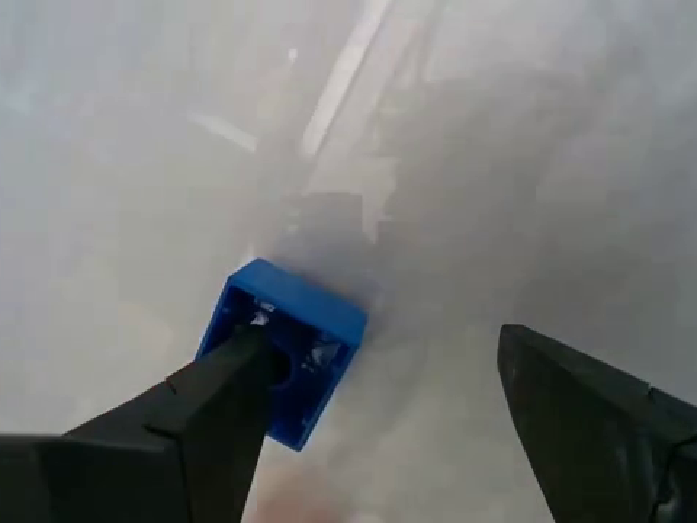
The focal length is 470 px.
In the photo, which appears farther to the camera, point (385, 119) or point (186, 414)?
point (385, 119)

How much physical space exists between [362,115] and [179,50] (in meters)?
0.046

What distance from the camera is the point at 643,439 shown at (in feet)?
0.200

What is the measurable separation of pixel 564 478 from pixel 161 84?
0.118 meters

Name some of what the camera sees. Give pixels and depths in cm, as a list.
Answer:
- small blue block (299, 311): 10.3 cm

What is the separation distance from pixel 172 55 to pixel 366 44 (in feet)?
0.153

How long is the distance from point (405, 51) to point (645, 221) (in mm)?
64

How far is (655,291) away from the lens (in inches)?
4.23

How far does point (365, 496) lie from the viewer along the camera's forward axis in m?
0.133

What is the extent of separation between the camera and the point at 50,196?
125 millimetres

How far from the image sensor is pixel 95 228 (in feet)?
0.410

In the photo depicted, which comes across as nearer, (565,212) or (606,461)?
(606,461)

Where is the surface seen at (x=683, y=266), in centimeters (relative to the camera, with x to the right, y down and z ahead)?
(7.4, 0.1, 10.5)

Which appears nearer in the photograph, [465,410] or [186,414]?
[186,414]

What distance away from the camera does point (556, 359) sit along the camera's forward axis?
8.3 centimetres

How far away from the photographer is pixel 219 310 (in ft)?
0.340

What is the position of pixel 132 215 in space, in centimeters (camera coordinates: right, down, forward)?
(-5.7, -1.2, 12.2)

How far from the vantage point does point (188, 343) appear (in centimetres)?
12.9
